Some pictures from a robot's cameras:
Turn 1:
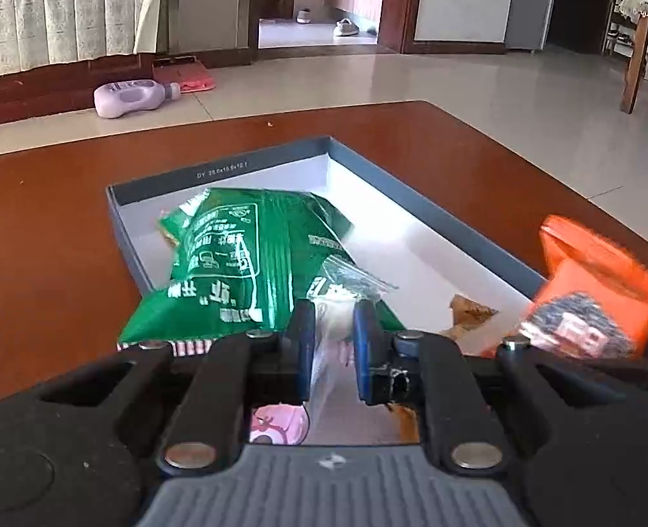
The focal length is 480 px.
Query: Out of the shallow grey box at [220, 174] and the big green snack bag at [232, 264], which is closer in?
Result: Between the shallow grey box at [220, 174] and the big green snack bag at [232, 264], the one more in the foreground is the big green snack bag.
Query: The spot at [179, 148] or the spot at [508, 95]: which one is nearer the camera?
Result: The nearer to the camera, of the spot at [179, 148] and the spot at [508, 95], is the spot at [179, 148].
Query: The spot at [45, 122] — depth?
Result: The camera is separated from the spot at [45, 122] by 1.53 metres.
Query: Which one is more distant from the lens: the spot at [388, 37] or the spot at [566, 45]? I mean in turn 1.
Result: Seen from the camera, of the spot at [388, 37] and the spot at [566, 45] the further one is the spot at [566, 45].
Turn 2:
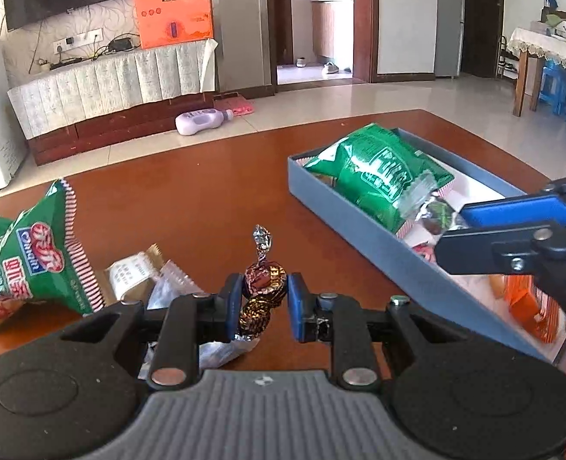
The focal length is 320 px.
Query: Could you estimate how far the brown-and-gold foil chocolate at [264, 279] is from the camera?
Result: Along the camera's viewing axis, the brown-and-gold foil chocolate at [264, 279] is 0.16 metres out.
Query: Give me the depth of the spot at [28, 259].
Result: The spot at [28, 259] lies at roughly 0.18 metres from the camera.
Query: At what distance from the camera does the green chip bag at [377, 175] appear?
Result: The green chip bag at [377, 175] appears at a camera distance of 0.27 metres.
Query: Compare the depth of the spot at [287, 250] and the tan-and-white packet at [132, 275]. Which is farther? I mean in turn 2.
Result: Looking at the spot at [287, 250] and the tan-and-white packet at [132, 275], the one further back is the spot at [287, 250].
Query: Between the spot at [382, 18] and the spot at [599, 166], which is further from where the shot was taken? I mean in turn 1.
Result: Between the spot at [599, 166] and the spot at [382, 18], the greater distance from the camera belongs to the spot at [382, 18].
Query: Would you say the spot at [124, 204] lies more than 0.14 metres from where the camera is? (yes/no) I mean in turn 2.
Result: yes
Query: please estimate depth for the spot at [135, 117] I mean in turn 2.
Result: The spot at [135, 117] has a depth from the camera of 1.62 metres.
